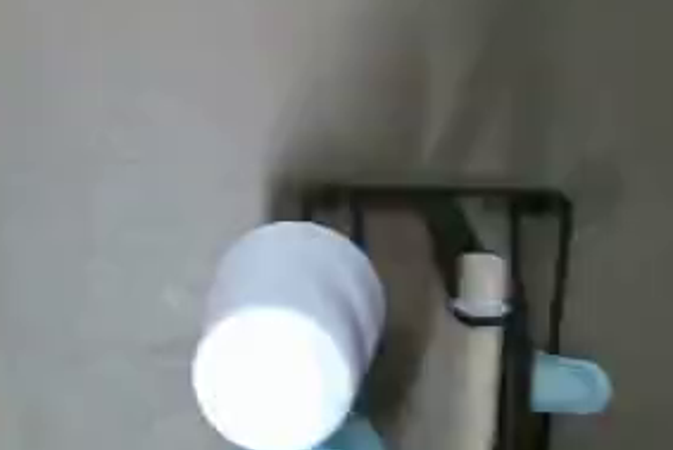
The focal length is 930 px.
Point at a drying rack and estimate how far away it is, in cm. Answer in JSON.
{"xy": [341, 203], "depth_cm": 47.5}
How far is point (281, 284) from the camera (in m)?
0.34
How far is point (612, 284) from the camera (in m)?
0.47
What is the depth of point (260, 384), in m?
0.33
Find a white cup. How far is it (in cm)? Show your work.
Pixel: (293, 303)
Edges: (208, 314), (367, 362)
Apparent span = sqrt((367 - 208)^2 + (362 - 314)^2) = 166 px
Actual span: about 6.2 cm
Depth = focal length * actual span / apparent span = 930 * 6.2 / 166 = 34.7 cm
